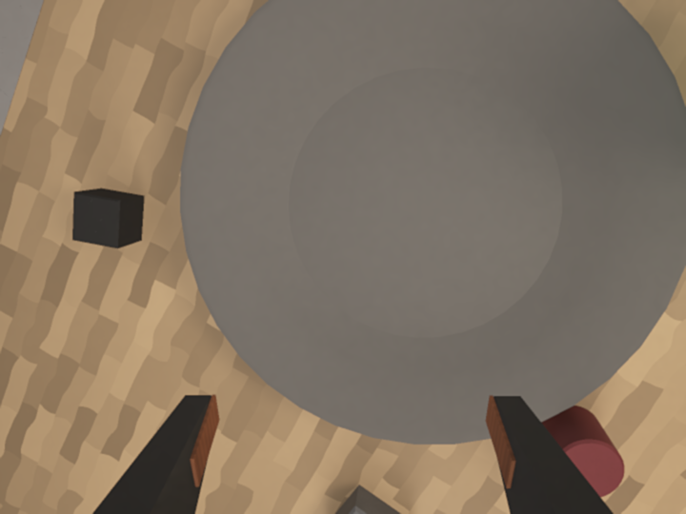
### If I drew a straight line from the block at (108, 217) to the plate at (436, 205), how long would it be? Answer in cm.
About 16.1 cm

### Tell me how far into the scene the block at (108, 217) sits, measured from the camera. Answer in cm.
About 25.5 cm

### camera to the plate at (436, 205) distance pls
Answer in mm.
About 250 mm

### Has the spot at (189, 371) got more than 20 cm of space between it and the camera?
Yes

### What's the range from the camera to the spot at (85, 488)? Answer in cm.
About 32.2 cm

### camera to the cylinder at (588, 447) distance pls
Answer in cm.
About 23.3 cm

